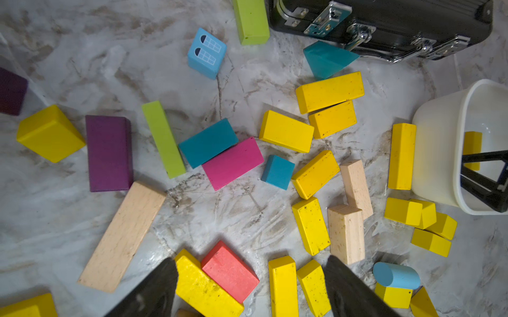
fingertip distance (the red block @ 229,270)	105 mm.
